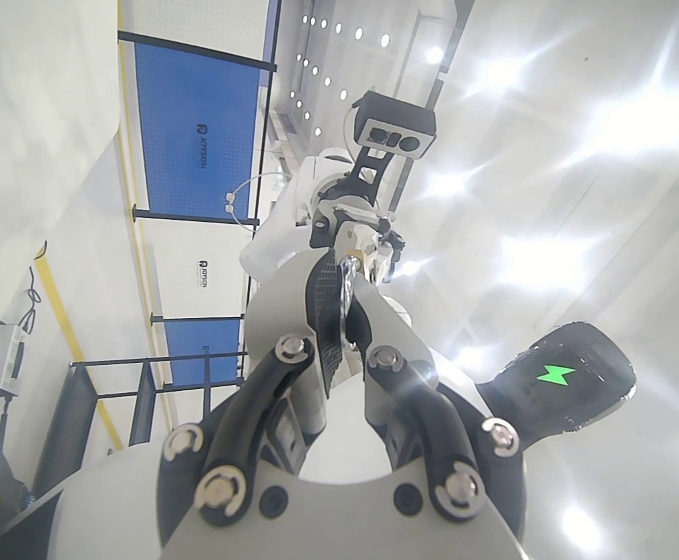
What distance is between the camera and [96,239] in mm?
2240

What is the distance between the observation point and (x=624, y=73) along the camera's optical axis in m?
2.822

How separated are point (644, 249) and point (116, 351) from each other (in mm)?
4807

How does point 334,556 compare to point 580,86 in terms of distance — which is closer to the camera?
point 334,556

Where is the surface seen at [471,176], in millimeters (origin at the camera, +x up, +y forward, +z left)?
(1460, 4416, -1865)

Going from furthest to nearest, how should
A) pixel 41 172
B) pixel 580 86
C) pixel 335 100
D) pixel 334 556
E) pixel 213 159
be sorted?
pixel 335 100
pixel 580 86
pixel 213 159
pixel 41 172
pixel 334 556

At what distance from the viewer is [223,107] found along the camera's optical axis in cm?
260.8

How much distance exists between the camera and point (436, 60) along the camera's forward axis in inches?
188.43

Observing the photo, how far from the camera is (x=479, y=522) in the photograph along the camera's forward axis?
0.055m

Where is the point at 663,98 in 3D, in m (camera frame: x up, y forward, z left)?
(1.668, 2.564, -2.967)

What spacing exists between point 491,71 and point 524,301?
3.048 metres

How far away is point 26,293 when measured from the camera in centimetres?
136.4

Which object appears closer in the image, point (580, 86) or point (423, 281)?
point (580, 86)

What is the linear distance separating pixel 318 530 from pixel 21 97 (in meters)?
0.373

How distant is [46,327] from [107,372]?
36.04 inches

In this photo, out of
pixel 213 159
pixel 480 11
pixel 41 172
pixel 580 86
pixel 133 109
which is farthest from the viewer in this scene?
pixel 480 11

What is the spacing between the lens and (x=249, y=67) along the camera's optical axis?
2.465 metres

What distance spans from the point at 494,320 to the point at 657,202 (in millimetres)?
2154

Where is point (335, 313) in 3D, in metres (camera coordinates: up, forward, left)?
(-0.013, 0.119, 0.002)

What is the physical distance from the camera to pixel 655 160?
8.745 feet

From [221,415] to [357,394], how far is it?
44.5 centimetres

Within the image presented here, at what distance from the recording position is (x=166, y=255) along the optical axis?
131.39 inches

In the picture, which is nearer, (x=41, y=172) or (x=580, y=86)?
(x=41, y=172)
